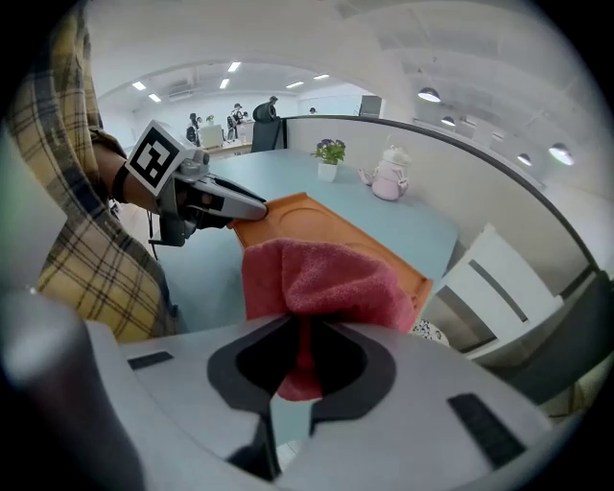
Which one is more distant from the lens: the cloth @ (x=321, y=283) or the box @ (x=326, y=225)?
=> The box.
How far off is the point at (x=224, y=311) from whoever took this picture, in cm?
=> 17.7 centimetres.
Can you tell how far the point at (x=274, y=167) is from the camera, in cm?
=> 62.8 centimetres.
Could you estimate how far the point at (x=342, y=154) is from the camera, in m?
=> 0.458 metres.
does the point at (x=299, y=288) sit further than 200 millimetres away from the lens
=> No.
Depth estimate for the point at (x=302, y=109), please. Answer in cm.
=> 435.6 centimetres.
